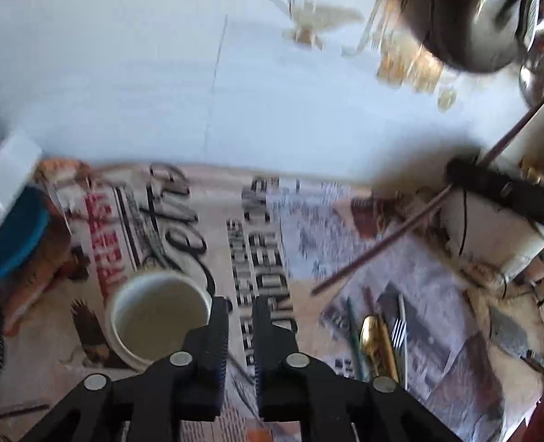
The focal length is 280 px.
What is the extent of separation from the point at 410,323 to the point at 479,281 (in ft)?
0.794

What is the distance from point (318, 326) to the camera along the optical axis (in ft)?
1.099

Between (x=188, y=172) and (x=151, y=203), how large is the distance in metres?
0.080

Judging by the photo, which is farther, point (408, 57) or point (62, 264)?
point (408, 57)

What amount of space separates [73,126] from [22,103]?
8.7 cm

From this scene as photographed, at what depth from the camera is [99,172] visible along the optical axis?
327 mm

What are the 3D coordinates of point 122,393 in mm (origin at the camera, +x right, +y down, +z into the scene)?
(-40, 48, 58)

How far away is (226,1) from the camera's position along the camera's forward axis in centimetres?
23.5

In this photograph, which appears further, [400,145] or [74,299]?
[400,145]

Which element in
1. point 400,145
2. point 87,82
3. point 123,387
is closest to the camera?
point 123,387

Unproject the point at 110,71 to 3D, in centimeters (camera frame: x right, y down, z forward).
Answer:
(-18.5, -18.2, 25.7)

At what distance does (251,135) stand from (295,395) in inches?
14.21

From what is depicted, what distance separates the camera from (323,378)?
70 mm

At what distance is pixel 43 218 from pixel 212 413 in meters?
0.329

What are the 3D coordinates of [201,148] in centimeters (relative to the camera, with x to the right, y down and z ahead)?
(-9.8, -10.4, 37.9)

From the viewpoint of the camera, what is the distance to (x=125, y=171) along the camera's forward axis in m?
0.335

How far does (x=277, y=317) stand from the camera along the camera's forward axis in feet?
1.078

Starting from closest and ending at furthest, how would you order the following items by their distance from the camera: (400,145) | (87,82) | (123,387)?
1. (123,387)
2. (87,82)
3. (400,145)

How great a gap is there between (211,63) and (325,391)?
33.5 centimetres

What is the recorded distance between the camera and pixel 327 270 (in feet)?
1.309

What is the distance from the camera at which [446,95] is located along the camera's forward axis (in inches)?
15.12

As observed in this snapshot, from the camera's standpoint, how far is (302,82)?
1.106 feet

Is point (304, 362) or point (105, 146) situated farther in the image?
point (105, 146)
